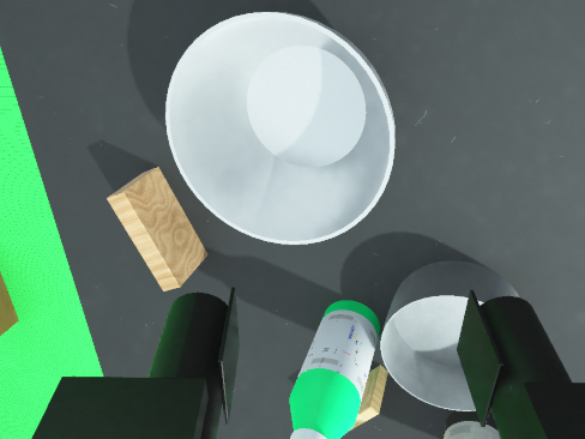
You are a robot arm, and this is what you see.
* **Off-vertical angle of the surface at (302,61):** 90°
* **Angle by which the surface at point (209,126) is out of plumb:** 24°
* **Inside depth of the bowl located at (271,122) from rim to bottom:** 7.1 cm
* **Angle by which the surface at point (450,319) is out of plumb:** 90°
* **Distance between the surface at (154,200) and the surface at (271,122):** 12.9 cm
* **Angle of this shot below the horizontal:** 56°
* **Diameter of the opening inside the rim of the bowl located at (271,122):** 15.3 cm
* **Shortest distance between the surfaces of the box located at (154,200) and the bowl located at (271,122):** 7.7 cm
